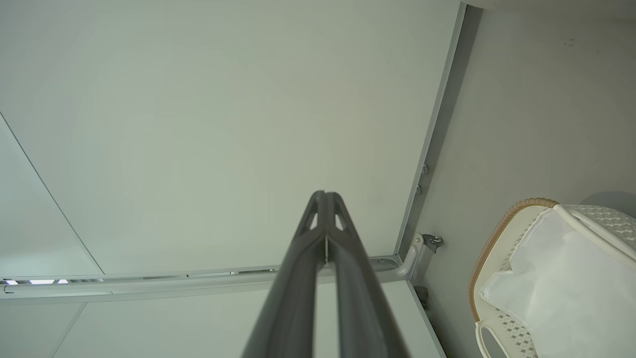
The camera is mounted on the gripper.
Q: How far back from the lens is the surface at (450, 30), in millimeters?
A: It's 599 mm away.
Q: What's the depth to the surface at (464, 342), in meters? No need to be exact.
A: Depth: 0.71 m.
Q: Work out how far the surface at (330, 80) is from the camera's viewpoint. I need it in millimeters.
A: It's 638 mm away.
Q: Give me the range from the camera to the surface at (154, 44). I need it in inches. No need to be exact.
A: 21 in from the camera.
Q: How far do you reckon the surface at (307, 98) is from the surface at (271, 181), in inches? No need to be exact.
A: Straight line: 11 in.
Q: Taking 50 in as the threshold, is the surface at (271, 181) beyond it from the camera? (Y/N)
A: N
